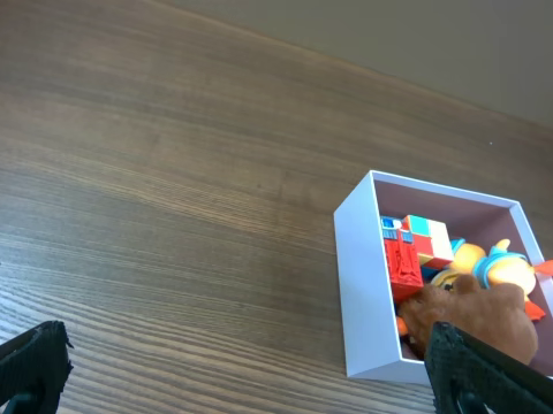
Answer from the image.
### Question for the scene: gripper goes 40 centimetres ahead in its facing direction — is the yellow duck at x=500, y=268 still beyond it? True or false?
False

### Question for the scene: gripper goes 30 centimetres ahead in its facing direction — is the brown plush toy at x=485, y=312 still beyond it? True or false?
False

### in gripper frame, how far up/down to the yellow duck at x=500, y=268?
Down: 15.1 centimetres

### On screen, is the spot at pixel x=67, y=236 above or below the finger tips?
Above

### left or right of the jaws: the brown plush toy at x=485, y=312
Right

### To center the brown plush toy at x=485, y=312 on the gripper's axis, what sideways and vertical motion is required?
Right: 21.7 centimetres, then down: 16.4 centimetres

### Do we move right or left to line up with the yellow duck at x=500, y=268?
Right

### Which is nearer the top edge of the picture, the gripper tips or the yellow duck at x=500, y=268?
The yellow duck at x=500, y=268

